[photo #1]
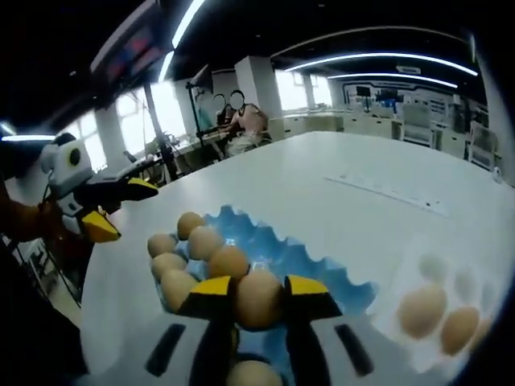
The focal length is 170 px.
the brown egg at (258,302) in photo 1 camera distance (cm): 9.7
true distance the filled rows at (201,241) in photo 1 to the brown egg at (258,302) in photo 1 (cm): 9.3
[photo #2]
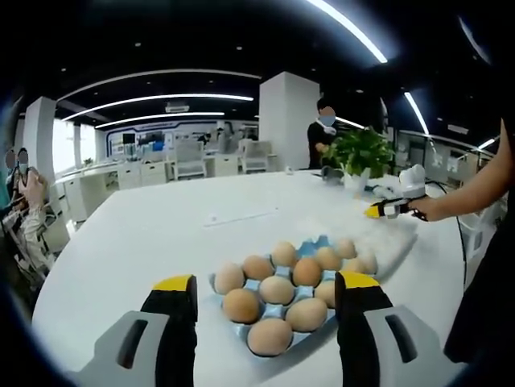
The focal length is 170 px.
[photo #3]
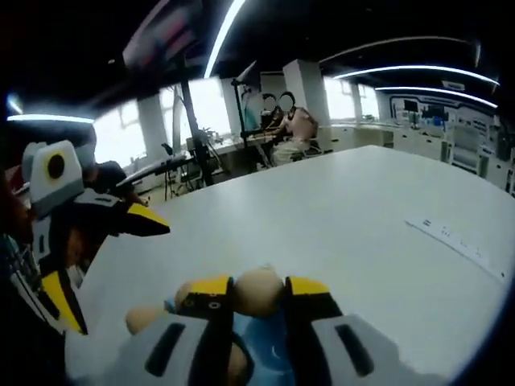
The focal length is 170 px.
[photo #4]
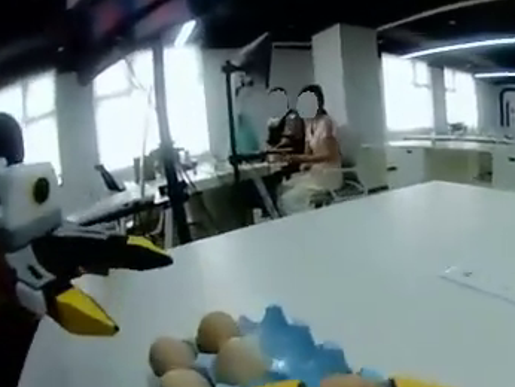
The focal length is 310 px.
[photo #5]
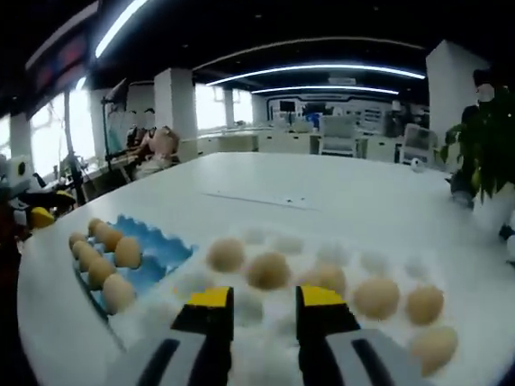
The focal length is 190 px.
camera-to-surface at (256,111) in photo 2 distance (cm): 555.8
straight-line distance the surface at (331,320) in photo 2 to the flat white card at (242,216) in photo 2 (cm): 37.2
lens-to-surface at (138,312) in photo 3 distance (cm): 8.3
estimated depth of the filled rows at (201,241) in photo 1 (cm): 16.4
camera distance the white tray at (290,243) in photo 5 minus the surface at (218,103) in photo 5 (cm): -539.1
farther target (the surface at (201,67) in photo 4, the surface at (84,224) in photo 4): surface at (201,67) in photo 4
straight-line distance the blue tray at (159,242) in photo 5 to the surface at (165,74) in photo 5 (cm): 456.1
